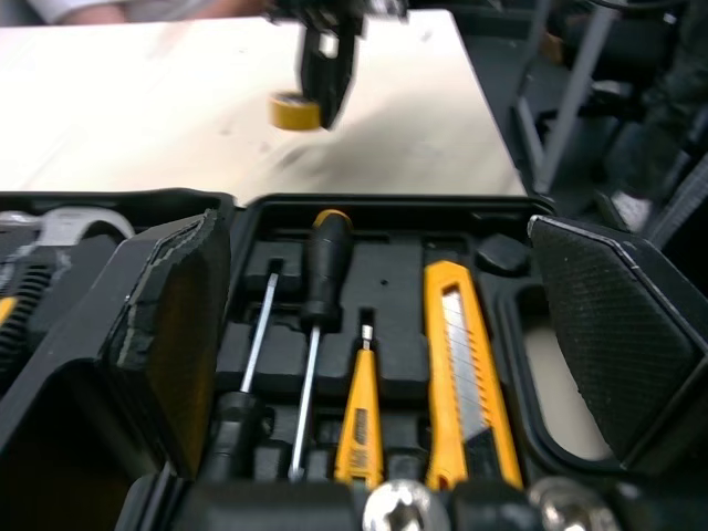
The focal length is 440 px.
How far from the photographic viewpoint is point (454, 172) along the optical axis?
0.33 m

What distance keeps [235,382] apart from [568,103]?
1.39 metres

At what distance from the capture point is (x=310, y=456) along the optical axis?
170 mm

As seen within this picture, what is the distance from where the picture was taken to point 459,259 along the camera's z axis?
9.55 inches

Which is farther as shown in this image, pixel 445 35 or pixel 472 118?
pixel 445 35

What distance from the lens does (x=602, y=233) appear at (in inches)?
2.98

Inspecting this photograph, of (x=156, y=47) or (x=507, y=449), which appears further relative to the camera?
(x=156, y=47)

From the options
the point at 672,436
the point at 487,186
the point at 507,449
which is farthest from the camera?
the point at 487,186

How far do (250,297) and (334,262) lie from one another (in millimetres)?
48

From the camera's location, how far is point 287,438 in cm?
18.2

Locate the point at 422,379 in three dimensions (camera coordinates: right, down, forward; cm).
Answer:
(2.9, 4.9, 18.5)

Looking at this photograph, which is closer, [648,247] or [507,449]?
[648,247]

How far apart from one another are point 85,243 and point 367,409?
185mm

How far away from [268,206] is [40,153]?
0.25 m

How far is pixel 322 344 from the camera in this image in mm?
201

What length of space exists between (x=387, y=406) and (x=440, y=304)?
57 mm

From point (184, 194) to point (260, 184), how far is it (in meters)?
0.07

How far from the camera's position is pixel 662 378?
61mm

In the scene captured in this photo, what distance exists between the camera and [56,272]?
226 mm

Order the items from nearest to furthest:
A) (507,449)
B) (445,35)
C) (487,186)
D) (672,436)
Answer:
1. (672,436)
2. (507,449)
3. (487,186)
4. (445,35)

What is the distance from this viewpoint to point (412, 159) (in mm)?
337

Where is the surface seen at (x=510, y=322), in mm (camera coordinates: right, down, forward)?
(72, 26, 199)

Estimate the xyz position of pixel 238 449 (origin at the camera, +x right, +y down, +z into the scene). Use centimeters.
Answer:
(-4.5, 7.1, 16.7)
